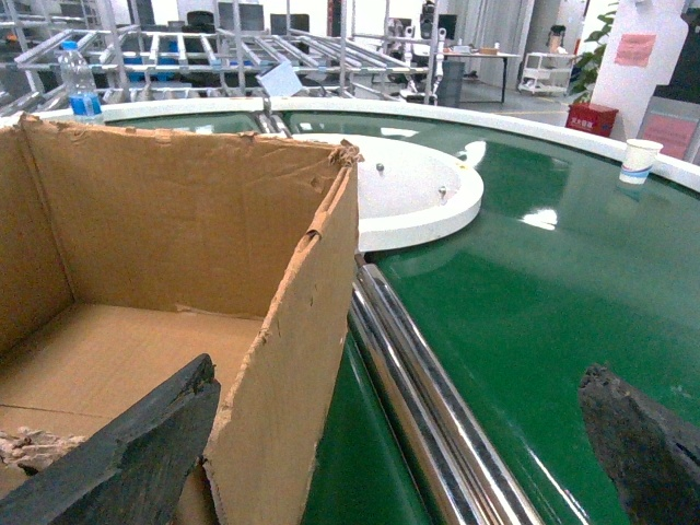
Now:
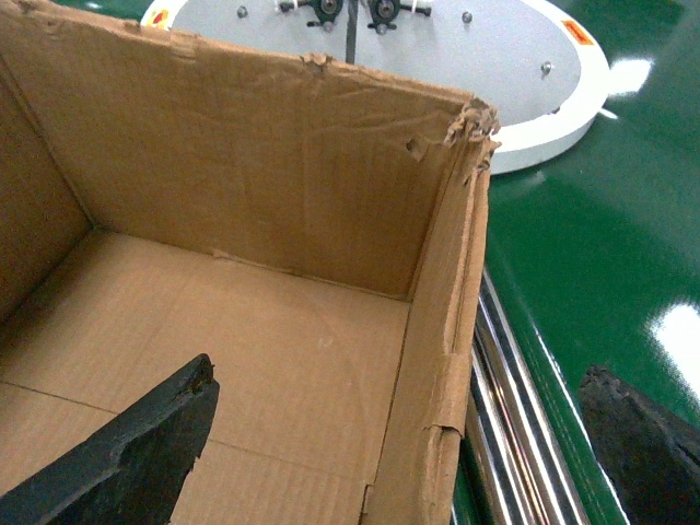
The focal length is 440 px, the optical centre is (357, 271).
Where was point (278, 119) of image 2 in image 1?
[225, 178]
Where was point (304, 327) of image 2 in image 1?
hidden
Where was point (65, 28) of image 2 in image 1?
[85, 136]
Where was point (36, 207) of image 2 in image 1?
[35, 272]
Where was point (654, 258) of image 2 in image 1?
[534, 290]
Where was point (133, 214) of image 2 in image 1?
[113, 280]
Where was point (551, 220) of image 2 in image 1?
[451, 274]
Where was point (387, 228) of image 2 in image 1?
hidden
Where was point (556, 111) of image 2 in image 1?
[444, 203]
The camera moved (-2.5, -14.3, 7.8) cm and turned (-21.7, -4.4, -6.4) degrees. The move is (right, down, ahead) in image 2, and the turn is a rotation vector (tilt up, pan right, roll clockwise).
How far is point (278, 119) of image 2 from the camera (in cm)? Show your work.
Match in image 1: (225, 178)
Lens distortion: small
With the camera's turn undone = (225, 178) rotated by (21.7, 4.4, 6.4) degrees = (264, -33)
Shift in y = -33 − 119 = -152 px
Pixels from centre = -33 − 271 = -304 px
Depth = (focal length × move down − pixels from centre × move ahead) / shift = (440 × (-14.3) − (-304) × 7.8) / (-152) = (-6292 − (-2371.2)) / (-152) = -3920.8 / (-152) = 25.8 cm
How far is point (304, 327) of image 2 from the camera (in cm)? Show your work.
Match in image 1: hidden, so can't triangulate
Depth by eye ≈ 35.1 cm
